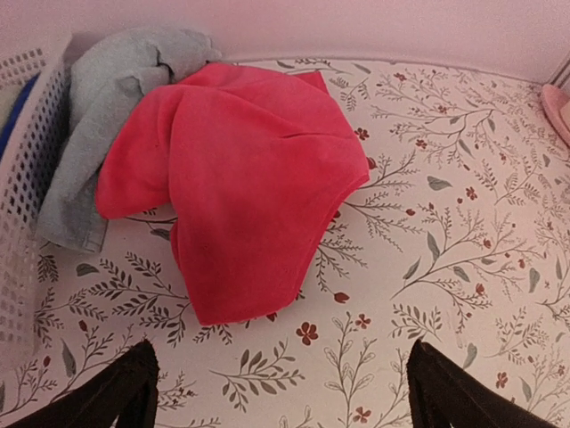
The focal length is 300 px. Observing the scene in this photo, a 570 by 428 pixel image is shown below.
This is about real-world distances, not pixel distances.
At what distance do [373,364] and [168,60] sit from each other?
336 mm

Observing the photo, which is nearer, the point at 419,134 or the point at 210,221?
the point at 210,221

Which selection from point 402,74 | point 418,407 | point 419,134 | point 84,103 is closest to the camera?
point 418,407

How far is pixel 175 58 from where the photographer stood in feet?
0.90

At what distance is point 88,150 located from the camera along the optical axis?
0.22 m

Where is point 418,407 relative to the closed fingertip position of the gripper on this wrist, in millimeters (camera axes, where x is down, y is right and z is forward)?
(15, 45, -14)

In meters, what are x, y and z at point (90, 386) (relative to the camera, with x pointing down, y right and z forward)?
(0.047, -0.051, 0.060)

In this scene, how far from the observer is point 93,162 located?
8.78 inches

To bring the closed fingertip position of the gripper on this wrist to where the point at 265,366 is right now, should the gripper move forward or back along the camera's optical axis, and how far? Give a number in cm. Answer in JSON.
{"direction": "forward", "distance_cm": 10.8}

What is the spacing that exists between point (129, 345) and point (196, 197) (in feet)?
0.41

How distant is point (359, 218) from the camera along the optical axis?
0.876 feet

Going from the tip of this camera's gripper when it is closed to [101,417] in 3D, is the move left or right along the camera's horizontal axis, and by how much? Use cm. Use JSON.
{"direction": "left", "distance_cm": 4.7}

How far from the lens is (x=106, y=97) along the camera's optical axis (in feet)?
0.73

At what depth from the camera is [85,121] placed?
0.22 m

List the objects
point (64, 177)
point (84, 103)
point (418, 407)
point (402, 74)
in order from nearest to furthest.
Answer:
point (418, 407) < point (64, 177) < point (84, 103) < point (402, 74)

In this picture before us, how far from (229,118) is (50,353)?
249mm

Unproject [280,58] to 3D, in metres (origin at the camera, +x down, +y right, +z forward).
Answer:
(-0.200, -0.003, 0.369)

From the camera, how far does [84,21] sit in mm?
264

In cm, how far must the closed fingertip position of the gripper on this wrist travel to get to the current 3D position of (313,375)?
13.1

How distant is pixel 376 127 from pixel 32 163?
34.5 cm

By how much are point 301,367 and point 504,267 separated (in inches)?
9.14

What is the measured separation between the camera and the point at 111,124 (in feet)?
0.75

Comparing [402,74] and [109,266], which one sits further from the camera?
[402,74]

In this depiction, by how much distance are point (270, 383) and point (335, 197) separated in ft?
0.51

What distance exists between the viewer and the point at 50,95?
0.21 meters

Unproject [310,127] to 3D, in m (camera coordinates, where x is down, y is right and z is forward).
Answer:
(-0.077, 0.026, 0.276)
